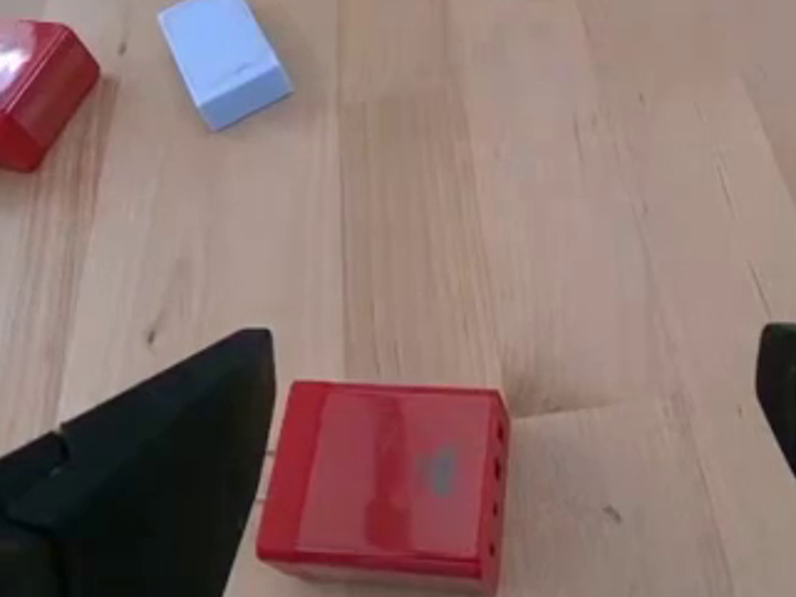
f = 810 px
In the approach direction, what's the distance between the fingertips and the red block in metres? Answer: Approx. 0.062 m.
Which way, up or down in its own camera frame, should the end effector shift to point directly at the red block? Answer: Down.
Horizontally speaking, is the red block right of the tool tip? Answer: No.
